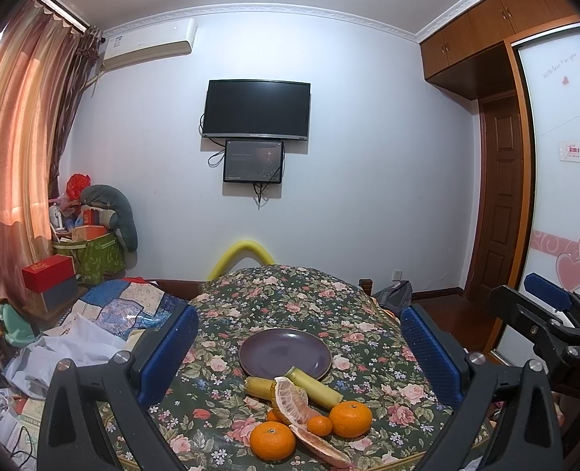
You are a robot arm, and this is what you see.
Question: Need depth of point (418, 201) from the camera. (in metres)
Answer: About 1.830 m.

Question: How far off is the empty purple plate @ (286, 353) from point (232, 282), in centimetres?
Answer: About 47.4 cm.

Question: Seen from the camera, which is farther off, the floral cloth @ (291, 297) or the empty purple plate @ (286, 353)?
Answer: The floral cloth.

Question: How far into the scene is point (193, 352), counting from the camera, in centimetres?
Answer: About 44.4 cm.

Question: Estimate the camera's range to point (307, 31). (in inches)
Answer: About 57.1 in.

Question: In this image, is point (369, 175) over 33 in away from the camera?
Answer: Yes.

